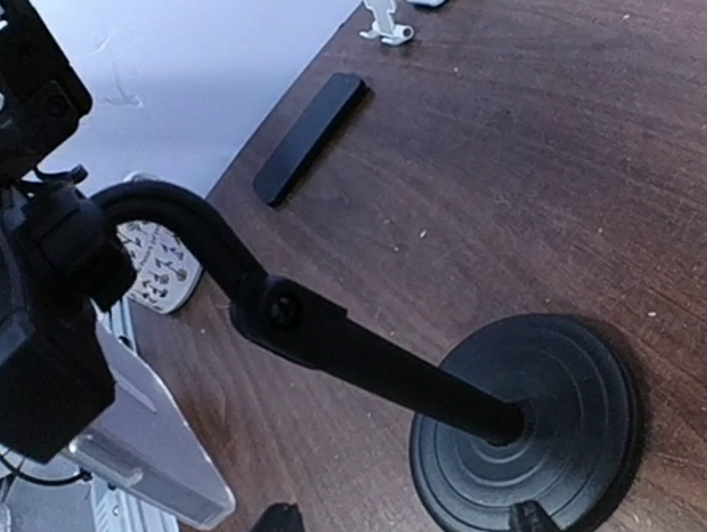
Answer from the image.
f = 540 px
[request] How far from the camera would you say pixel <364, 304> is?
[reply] ~0.347 metres
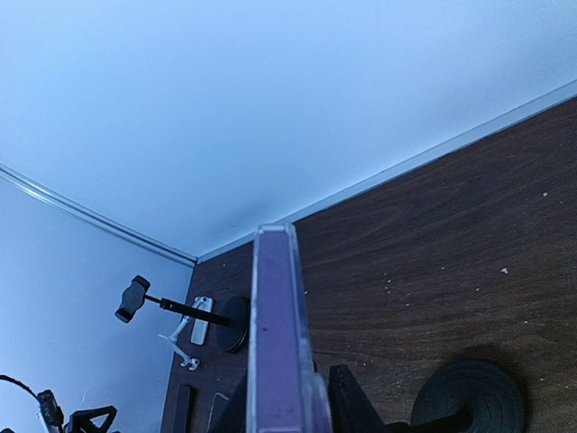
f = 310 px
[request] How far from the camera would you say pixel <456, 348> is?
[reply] ~0.241 metres
